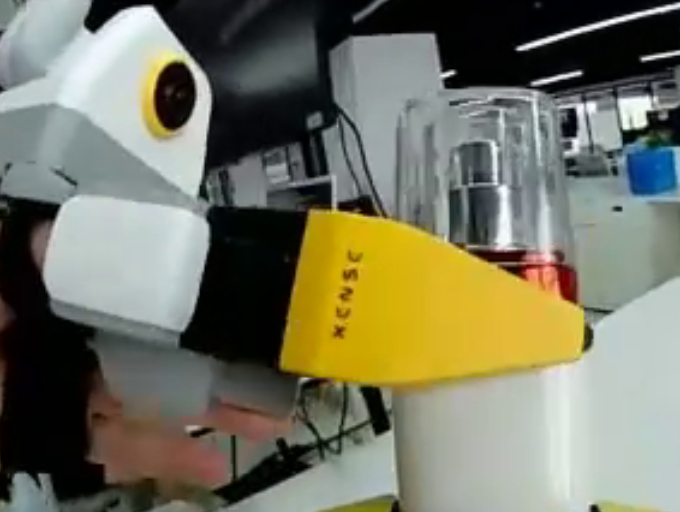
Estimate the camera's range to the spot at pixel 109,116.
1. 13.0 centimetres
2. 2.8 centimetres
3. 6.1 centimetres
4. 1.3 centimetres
1
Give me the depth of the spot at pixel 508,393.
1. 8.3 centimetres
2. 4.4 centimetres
1
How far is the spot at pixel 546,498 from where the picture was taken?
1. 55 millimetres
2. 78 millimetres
2
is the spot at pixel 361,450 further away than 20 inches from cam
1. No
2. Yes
2
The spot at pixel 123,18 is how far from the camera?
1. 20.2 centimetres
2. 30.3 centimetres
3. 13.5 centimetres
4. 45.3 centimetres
3
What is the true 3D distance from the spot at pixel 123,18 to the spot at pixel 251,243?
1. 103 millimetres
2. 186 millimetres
1
